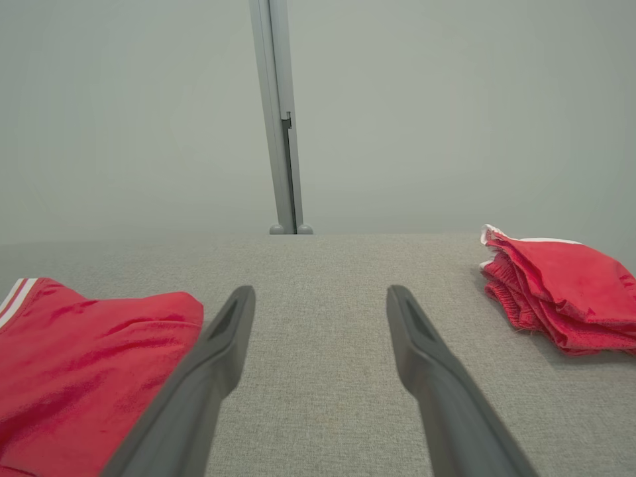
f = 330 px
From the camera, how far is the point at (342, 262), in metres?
About 0.406 metres
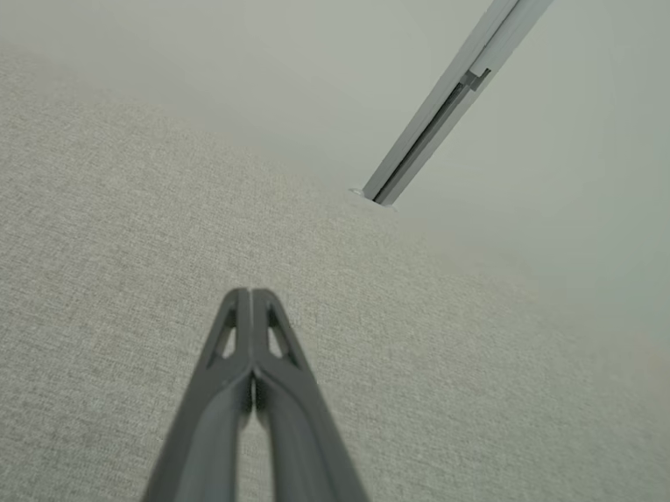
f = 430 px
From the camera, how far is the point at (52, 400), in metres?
About 0.147 metres
